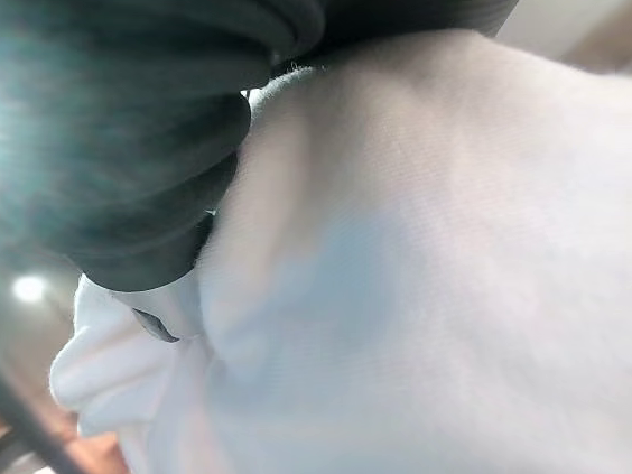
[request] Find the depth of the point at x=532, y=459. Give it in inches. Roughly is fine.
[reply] 3 inches
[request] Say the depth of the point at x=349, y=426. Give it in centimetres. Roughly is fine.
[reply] 9 centimetres
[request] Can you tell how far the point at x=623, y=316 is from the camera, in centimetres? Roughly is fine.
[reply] 9 centimetres
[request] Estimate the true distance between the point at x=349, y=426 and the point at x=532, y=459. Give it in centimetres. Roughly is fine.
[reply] 4 centimetres
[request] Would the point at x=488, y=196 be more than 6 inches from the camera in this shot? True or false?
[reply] false
